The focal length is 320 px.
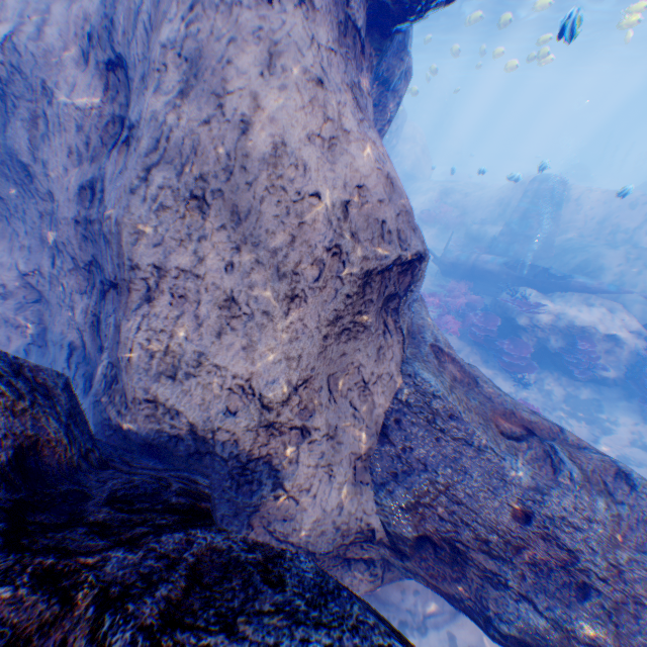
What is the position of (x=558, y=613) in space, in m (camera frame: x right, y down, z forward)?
(2.51, 3.09, 3.46)

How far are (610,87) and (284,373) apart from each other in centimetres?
11942

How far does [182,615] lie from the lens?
1.23 metres

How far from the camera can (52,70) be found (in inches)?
181

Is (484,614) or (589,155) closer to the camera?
(484,614)

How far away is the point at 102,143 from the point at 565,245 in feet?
60.9

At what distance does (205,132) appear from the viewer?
3.31 metres

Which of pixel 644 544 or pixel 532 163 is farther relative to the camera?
pixel 532 163

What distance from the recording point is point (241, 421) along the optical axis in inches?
141

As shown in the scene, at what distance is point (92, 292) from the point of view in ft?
16.8

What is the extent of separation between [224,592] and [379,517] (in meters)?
3.08

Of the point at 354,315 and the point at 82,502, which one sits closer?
the point at 82,502

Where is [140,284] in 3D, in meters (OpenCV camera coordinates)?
(-1.96, -0.42, 3.46)

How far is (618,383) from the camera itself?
1104 centimetres

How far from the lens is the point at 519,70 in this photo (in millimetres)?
51094

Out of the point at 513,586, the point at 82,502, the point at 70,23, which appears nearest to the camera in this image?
the point at 82,502

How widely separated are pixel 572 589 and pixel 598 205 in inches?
772

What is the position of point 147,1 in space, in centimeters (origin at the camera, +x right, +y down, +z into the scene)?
(-201, -366, 368)

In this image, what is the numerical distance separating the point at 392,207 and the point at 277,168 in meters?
1.53

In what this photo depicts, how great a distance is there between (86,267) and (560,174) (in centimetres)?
5020

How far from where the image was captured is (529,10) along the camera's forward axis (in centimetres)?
2247

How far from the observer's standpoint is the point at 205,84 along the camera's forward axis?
3.30 m

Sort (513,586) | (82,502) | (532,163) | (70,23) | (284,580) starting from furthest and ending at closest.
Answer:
(532,163) → (70,23) → (513,586) → (82,502) → (284,580)
